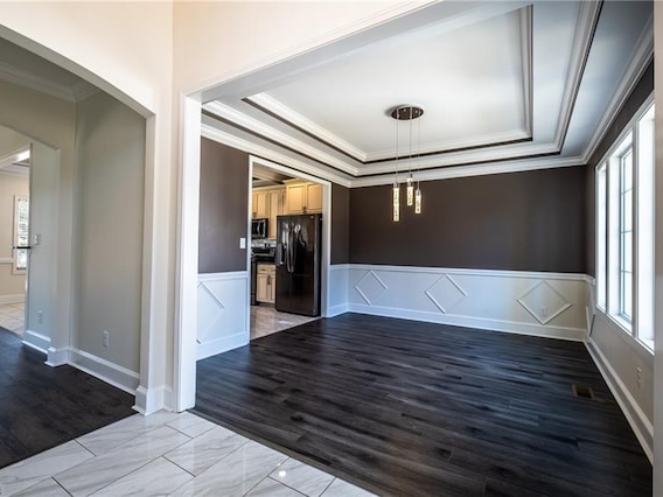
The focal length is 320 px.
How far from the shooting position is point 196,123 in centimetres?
235

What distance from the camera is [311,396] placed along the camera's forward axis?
257cm

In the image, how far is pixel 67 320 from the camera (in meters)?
3.06

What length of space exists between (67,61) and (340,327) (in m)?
4.14

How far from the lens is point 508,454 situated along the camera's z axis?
1.89 metres

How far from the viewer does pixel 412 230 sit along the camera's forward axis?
18.1 ft

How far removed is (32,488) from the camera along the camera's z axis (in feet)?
5.00

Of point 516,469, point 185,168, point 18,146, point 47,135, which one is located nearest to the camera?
point 516,469

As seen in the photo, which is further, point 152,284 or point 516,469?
point 152,284

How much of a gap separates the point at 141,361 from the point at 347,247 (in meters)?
4.23

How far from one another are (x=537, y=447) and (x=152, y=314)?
2.67 meters

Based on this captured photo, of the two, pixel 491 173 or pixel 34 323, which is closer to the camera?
pixel 34 323

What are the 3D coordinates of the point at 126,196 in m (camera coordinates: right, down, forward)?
(-1.71, -0.43, 2.62)

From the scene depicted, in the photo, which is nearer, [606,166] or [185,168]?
[185,168]

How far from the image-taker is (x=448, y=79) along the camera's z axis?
2.83 metres

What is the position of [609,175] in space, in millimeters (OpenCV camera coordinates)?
(2784, -730, 3265)

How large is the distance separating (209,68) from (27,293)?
3.36 m

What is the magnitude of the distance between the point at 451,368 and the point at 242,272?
104 inches

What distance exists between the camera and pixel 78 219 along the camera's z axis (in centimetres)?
305

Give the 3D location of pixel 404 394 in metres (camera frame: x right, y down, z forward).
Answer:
(0.60, 1.20, 2.64)

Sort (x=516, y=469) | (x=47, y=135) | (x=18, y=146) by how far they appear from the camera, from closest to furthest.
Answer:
1. (x=516, y=469)
2. (x=47, y=135)
3. (x=18, y=146)

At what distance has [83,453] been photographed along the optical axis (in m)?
1.79

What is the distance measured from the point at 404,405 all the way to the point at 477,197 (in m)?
3.64
